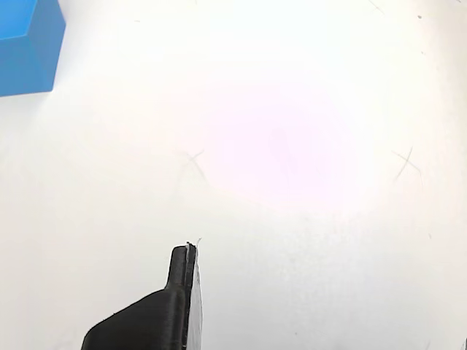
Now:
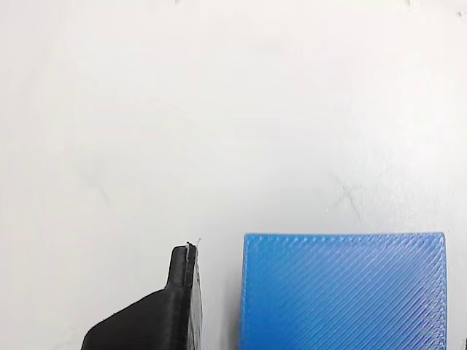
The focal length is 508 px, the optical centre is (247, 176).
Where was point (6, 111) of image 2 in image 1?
out of view
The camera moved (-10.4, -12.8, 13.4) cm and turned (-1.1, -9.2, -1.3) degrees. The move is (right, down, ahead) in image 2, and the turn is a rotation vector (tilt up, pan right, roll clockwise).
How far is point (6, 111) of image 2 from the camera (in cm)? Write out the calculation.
In image 1: out of view, so can't triangulate
Depth ≈ 22.1 cm
